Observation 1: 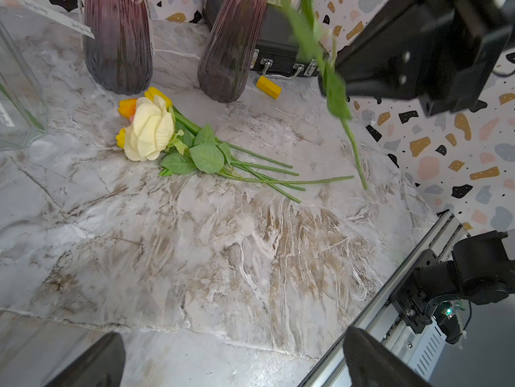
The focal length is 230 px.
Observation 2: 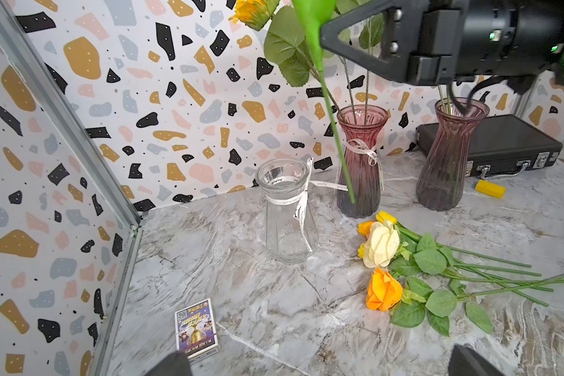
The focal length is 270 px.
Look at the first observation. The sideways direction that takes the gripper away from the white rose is right.
